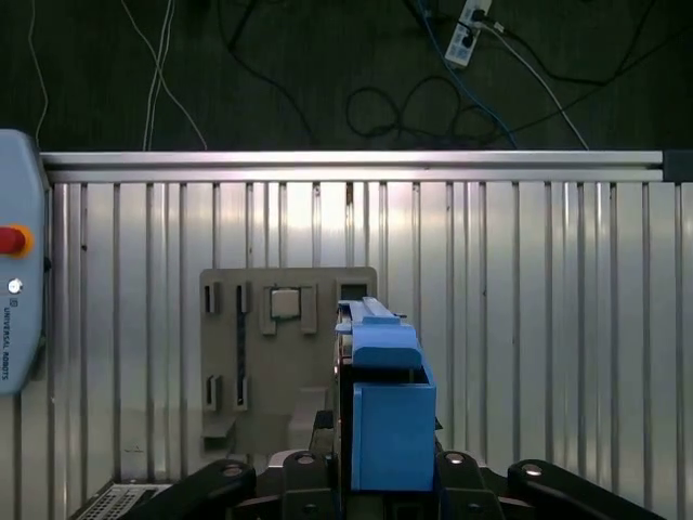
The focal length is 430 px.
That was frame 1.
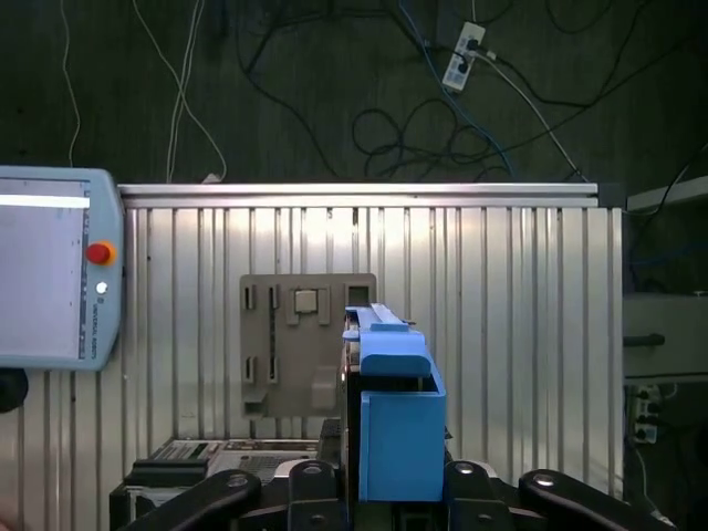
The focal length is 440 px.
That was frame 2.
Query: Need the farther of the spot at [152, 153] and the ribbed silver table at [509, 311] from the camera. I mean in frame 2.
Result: The spot at [152, 153].
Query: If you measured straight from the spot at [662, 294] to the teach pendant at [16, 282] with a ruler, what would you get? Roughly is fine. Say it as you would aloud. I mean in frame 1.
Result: Seven hundred fifty millimetres.
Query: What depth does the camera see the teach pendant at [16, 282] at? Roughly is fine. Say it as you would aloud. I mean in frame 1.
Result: Four hundred seventy millimetres.
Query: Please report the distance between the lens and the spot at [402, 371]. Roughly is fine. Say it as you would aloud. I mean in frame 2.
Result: One hundred seven millimetres.
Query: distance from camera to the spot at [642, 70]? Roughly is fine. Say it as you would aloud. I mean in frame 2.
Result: One thousand five hundred thirty-four millimetres.
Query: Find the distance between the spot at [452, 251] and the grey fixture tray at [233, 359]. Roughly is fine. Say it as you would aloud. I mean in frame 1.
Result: Two hundred eighty-nine millimetres.
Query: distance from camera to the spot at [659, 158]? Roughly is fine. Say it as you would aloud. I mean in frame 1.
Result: Five hundred sixteen millimetres.
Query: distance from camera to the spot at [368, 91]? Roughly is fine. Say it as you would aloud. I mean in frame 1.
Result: One thousand three hundred fifty-six millimetres.
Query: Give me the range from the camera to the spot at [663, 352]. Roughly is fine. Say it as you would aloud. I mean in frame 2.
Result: One thousand one hundred thirty millimetres.
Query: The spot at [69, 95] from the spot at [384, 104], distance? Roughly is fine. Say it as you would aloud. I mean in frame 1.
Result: One thousand twelve millimetres.
